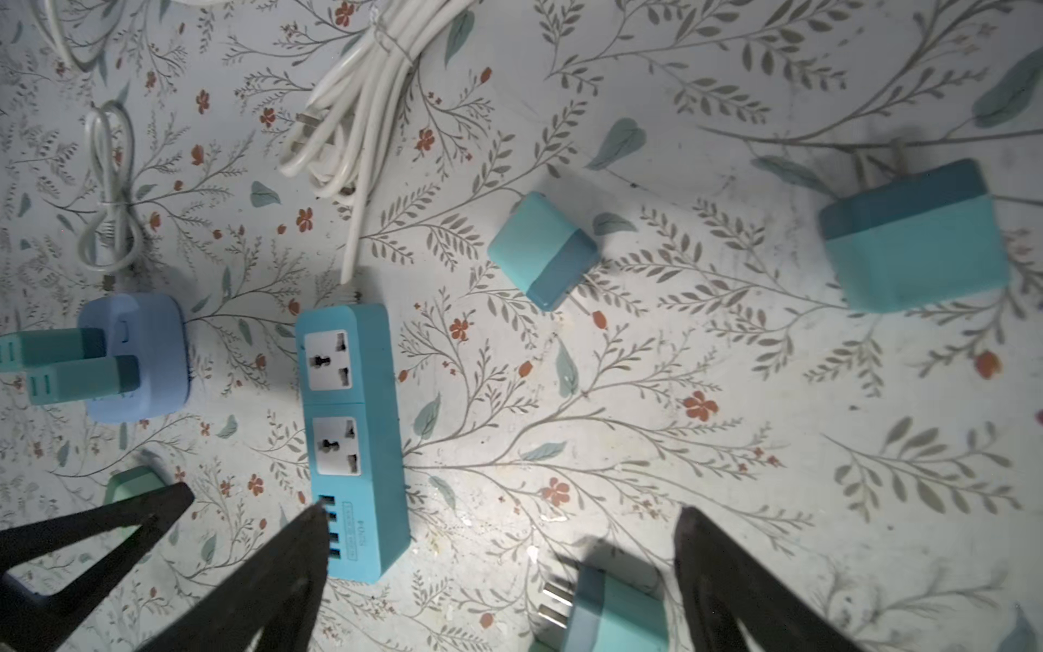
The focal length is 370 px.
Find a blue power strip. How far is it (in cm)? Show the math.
Location: (345, 363)
Edge pixels: (307, 449), (400, 440)
Size in the image = sqrt((400 - 307)^2 + (449 - 440)^2) = 93 px
Actual size ≈ 5.7 cm
Depth = focal length * actual size / size in the image = 370 * 5.7 / 93 = 22.7 cm
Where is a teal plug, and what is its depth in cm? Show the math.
Location: (99, 376)
Edge pixels: (80, 359), (85, 399)
Size in the image = sqrt((85 - 80)^2 + (399 - 359)^2) = 40 px
Actual size ≈ 2.7 cm
Depth = focal length * actual size / size in the image = 370 * 2.7 / 40 = 25.0 cm
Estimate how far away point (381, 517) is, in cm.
22.2
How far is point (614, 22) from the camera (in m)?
0.19
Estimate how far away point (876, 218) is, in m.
0.14
